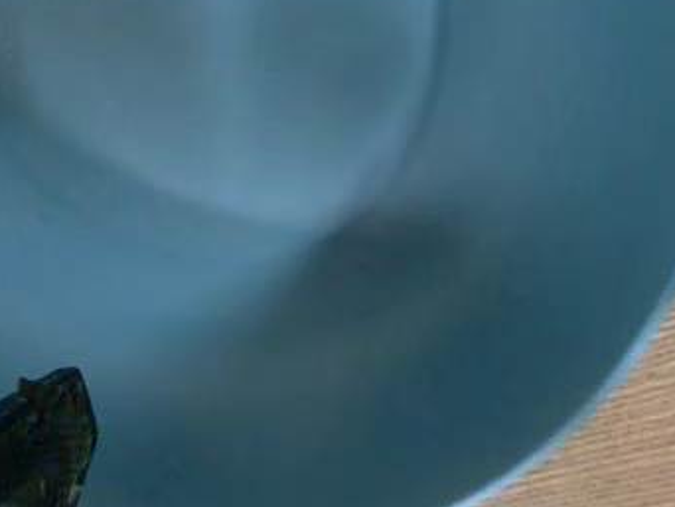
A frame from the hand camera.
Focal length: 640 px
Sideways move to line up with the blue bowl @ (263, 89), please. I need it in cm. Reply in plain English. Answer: Probably 3.0 cm left.
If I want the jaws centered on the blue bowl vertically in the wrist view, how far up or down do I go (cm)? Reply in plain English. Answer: Estimate: 2.9 cm up.
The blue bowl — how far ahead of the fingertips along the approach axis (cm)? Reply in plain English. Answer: The blue bowl is 6.2 cm ahead.
